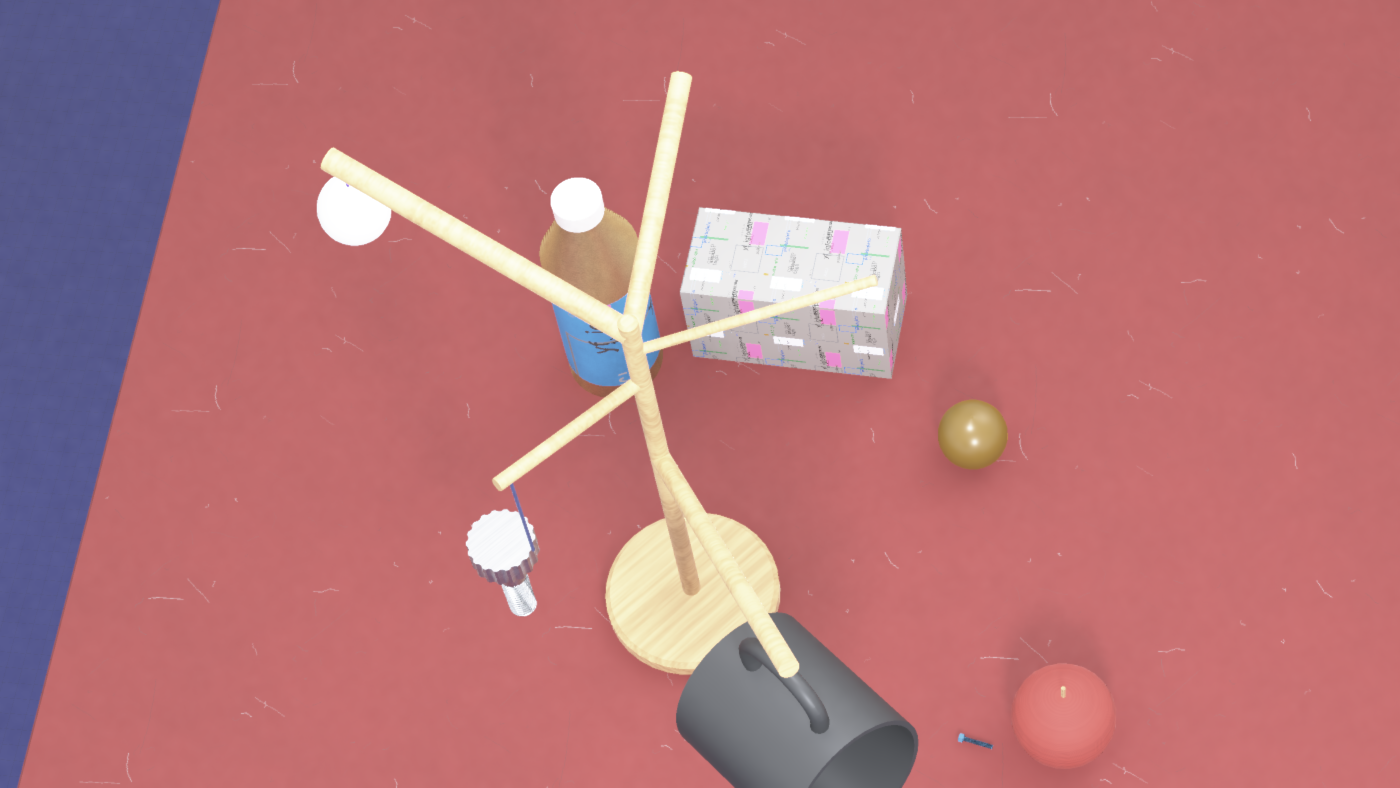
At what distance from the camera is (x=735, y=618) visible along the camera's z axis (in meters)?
1.840

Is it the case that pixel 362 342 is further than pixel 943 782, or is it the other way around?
pixel 362 342

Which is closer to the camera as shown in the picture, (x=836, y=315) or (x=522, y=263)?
(x=522, y=263)

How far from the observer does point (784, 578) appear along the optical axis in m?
1.866

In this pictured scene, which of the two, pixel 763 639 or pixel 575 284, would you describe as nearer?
pixel 763 639

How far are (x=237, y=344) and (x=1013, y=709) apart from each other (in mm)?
573

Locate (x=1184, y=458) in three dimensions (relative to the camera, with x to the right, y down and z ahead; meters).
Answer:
(0.296, 0.039, 1.878)

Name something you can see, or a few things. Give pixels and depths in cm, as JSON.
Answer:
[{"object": "bolt", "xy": [505, 556], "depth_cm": 167.8}, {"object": "box", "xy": [788, 268], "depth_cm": 188.5}]

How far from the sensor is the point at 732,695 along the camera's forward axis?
1.620 metres

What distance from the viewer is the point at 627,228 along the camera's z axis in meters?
1.844

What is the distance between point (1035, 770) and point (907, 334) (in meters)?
0.308

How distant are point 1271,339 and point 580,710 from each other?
48.8 cm

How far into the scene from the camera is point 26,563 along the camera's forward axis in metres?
2.902

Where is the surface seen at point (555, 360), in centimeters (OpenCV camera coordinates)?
(-9.2, -2.1, 196.2)

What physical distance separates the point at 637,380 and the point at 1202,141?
53.3cm

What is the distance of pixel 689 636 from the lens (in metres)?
1.838

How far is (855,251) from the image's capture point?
1.886 meters

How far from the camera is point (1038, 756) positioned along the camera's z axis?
175.7cm
